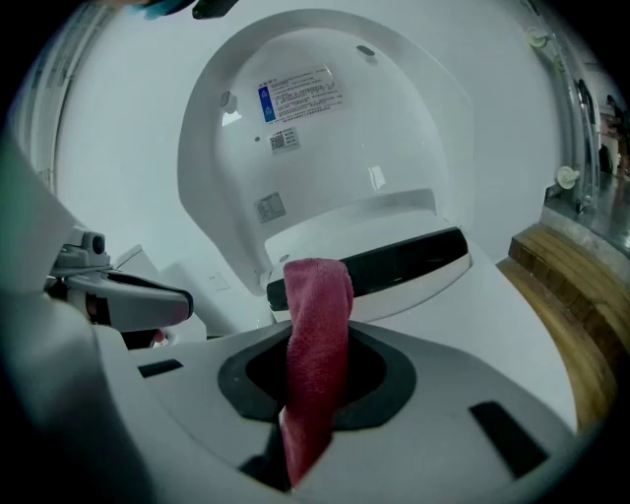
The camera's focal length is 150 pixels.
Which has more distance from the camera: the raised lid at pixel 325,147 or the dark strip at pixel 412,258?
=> raised lid
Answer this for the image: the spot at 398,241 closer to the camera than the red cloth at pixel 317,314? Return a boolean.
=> False
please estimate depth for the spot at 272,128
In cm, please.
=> 19.9
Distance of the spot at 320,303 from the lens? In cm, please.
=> 7.6
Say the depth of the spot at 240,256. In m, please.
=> 0.240
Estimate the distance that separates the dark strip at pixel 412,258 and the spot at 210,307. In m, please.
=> 0.821
